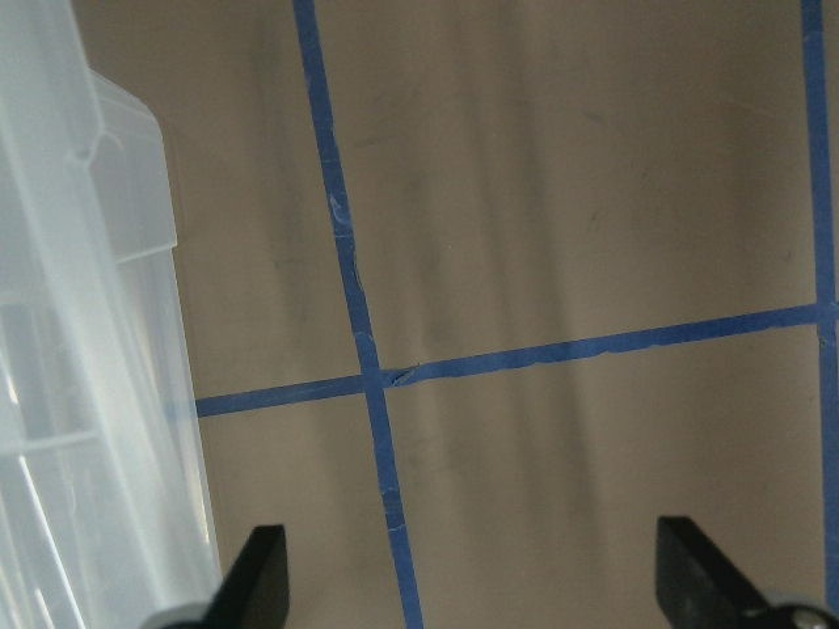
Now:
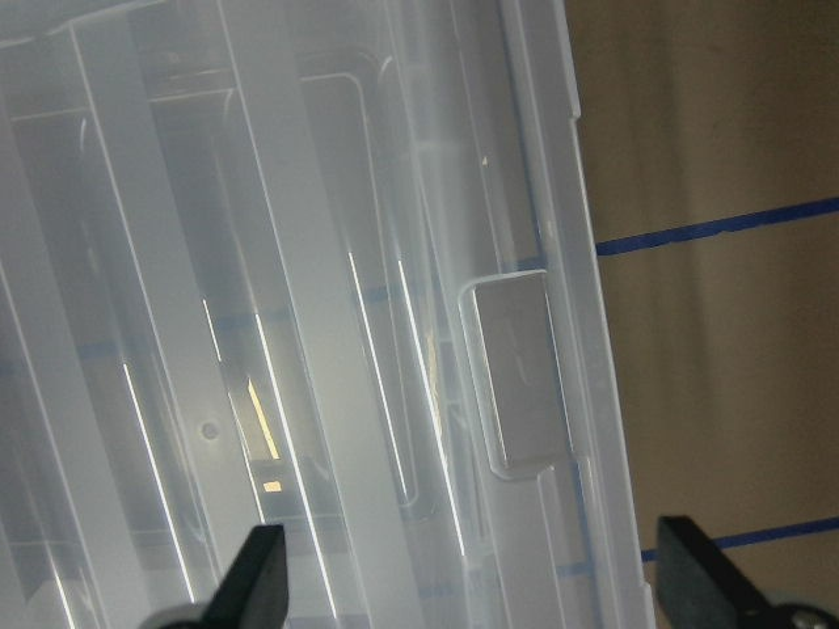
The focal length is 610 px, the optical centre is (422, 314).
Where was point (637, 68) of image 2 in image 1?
[492, 138]
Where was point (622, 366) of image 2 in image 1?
[478, 516]
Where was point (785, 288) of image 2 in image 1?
[688, 425]
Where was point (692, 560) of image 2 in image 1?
on the gripper
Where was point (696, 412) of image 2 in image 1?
[575, 576]
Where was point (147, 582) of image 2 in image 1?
out of view
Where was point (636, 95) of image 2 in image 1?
[490, 172]
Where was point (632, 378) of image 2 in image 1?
[491, 531]
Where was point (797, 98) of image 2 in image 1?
[703, 184]
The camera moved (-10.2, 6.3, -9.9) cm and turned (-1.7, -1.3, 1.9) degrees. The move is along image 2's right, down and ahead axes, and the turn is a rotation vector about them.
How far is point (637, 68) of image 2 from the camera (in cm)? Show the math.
Match in image 1: (492, 138)
Lens distortion: small
Corrected for the turn = (492, 138) rotated by (1.7, 1.3, -1.9) degrees = (501, 115)
Parallax in x = 501 - 637 = -136 px
Pixels from centre = 501 - 422 = 79 px
Depth = (focal length · move right - pixels from centre · move ahead) / parallax = (610 · (-10.2) - 79 · (-9.9)) / (-136) = (-6222 - (-782.1)) / (-136) = -5439.9 / (-136) = 40.0 cm
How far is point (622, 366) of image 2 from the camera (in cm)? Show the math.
Match in image 1: (478, 516)
Lens distortion: small
Corrected for the turn = (478, 516) rotated by (1.7, 1.3, -1.9) degrees = (498, 494)
Parallax in y = 494 - 366 = 128 px
Pixels from centre = 494 - 314 = 180 px
Depth = (focal length · move down - pixels from centre · move ahead) / parallax = (610 · 6.3 - 180 · (-9.9)) / 128 = (3843 - (-1782)) / 128 = 5625 / 128 = 43.9 cm
